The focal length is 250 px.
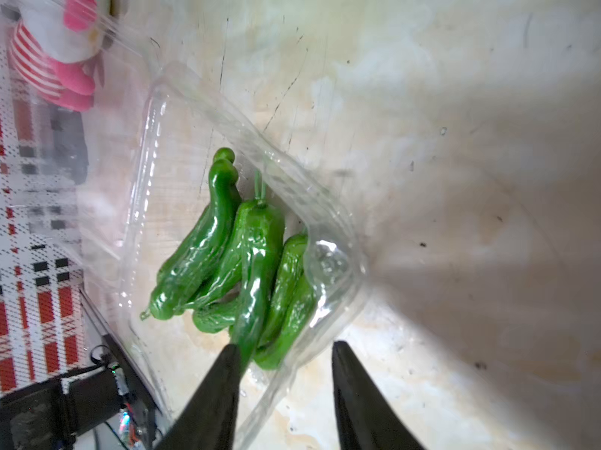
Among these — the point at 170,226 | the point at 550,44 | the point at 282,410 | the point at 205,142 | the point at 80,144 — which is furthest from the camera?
the point at 80,144

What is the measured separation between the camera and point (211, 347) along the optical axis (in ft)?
0.713

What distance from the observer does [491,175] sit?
0.093 m

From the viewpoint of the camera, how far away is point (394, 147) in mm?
110

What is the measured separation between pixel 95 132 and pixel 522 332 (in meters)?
0.512

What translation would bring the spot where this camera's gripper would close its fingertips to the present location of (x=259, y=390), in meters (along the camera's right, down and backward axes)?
(-0.023, 0.062, -0.085)

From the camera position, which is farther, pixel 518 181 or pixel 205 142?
pixel 205 142

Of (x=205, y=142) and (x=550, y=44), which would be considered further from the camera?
(x=205, y=142)

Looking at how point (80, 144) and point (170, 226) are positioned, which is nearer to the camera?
point (170, 226)

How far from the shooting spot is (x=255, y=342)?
0.408 feet

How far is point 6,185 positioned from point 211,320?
23.68 inches

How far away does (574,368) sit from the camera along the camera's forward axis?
0.283 ft

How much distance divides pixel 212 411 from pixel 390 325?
84 millimetres

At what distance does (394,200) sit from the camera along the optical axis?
113 millimetres

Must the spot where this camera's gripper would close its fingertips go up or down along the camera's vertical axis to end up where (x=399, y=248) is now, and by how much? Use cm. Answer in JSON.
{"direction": "up", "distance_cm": 4.0}

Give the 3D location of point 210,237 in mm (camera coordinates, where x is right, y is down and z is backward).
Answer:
(-52, 6, -140)

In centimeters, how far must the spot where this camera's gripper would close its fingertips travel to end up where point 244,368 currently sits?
4.2

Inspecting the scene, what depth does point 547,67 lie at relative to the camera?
0.082 m

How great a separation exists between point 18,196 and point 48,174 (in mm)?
64

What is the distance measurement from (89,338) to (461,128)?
736 millimetres

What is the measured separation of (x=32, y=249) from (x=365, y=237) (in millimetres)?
696

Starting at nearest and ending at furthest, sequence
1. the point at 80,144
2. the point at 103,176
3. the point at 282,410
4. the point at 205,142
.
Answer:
the point at 282,410
the point at 205,142
the point at 103,176
the point at 80,144

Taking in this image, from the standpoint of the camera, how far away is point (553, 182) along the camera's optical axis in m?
0.084

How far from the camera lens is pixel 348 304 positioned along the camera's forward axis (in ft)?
0.428

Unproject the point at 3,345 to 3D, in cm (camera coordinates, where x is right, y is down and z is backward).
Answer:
(-61.4, 23.2, -47.8)

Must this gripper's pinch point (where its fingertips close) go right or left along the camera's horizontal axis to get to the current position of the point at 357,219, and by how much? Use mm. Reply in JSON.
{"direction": "right", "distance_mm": 34}

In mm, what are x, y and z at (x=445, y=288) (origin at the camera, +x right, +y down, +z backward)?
(57, 24, -105)
